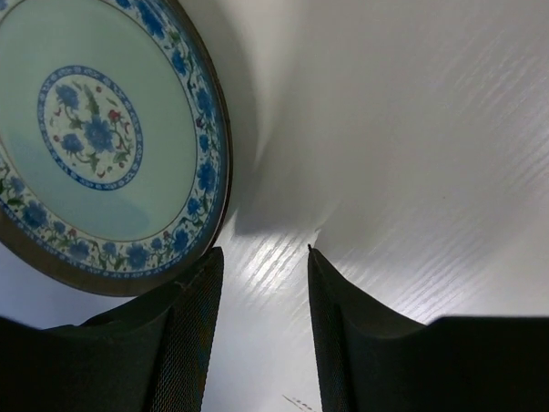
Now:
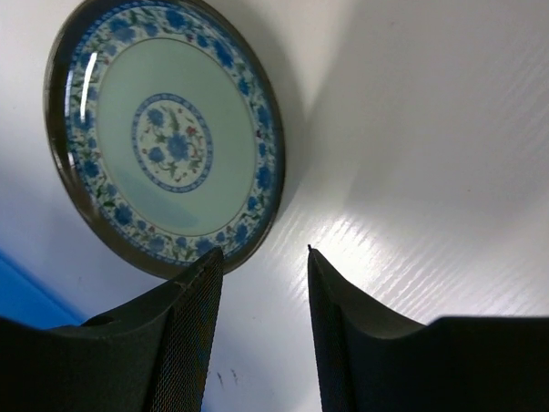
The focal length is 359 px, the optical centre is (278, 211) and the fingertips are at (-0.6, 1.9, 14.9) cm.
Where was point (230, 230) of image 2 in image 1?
[167, 237]
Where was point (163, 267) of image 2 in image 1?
[88, 278]
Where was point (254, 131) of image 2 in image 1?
[194, 120]
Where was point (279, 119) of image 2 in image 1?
[223, 108]
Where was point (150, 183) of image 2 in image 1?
[67, 178]
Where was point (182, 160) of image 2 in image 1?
[105, 152]
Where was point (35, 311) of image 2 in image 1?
out of view
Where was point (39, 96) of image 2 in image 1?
out of view
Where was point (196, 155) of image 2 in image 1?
[122, 146]
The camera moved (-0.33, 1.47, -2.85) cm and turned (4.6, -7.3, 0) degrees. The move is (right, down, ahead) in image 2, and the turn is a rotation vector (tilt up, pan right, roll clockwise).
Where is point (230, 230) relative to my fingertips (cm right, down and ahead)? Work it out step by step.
Match in image 1: (167, 237)
Lens distortion: small
With the camera's turn undone = (167, 237) rotated by (-4.6, 7.3, 0) degrees = (215, 265)
Parallax in y = 265 - 230 = 35 px
Pixels from centre = 265 - 211 = 54 px
Depth = (focal length · move down - pixels from centre · move ahead) / parallax = (359 · 1.47 - 54 · (-2.85)) / 35 = (527.73 - (-153.9)) / 35 = 681.63 / 35 = 19.5 cm
Right of the camera = (x - centre x) · depth / focal length = (230 - 278) · 19.5 / 359 = -2.6 cm
Down from the camera = (y - centre y) · depth / focal length = (230 - 211) · 19.5 / 359 = 1.0 cm
From the fingertips = (right, down, depth) - fingertips = (-2.6, 1.0, 19.5) - (-0.6, 1.9, 14.9) = (-2.0, -0.9, 4.6) cm
Between the fingers? no
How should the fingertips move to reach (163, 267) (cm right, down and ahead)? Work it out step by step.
Match in image 1: (88, 278)
Lens distortion: small
With the camera's turn undone = (88, 278) rotated by (-4.6, 7.3, 0) degrees = (140, 304)
Parallax in y = 304 - 267 = 37 px
Pixels from centre = 304 - 211 = 93 px
Depth = (focal length · move down - pixels from centre · move ahead) / parallax = (359 · 1.47 - 93 · (-2.85)) / 37 = (527.73 - (-265.05)) / 37 = 792.78 / 37 = 21.4 cm
Right of the camera = (x - centre x) · depth / focal length = (163 - 278) · 21.4 / 359 = -6.9 cm
Down from the camera = (y - centre y) · depth / focal length = (267 - 211) · 21.4 / 359 = 3.3 cm
From the fingertips = (right, down, depth) - fingertips = (-6.9, 3.3, 21.4) - (-0.6, 1.9, 14.9) = (-6.3, 1.4, 6.5) cm
Between the fingers? no
